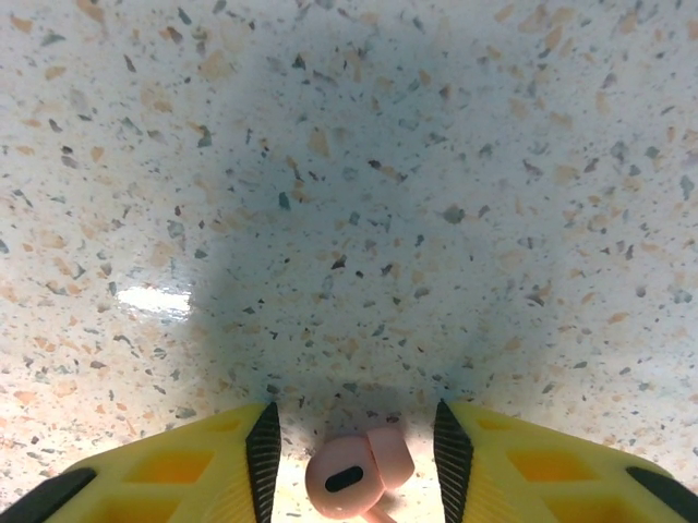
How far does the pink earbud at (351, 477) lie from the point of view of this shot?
The pink earbud at (351, 477) lies at roughly 8.8 cm from the camera.
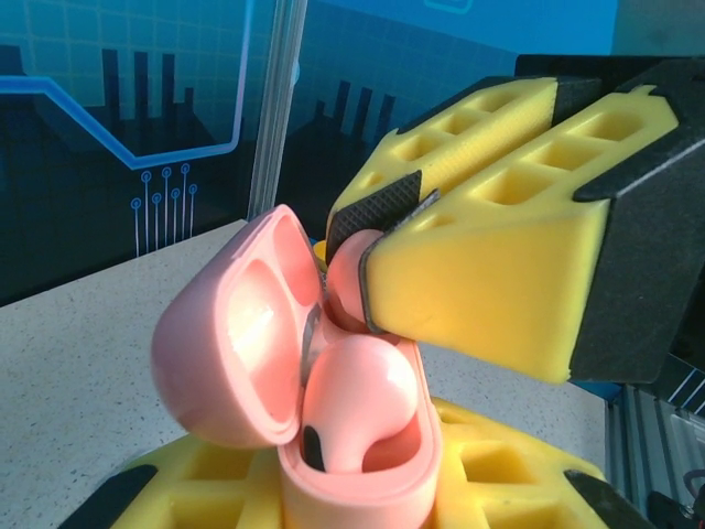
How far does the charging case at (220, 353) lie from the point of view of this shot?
The charging case at (220, 353) lies at roughly 4.2 cm from the camera.
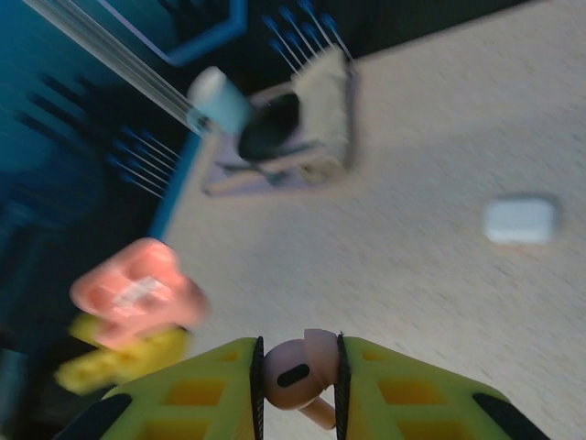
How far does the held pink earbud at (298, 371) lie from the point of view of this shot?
The held pink earbud at (298, 371) lies at roughly 8.1 cm from the camera.
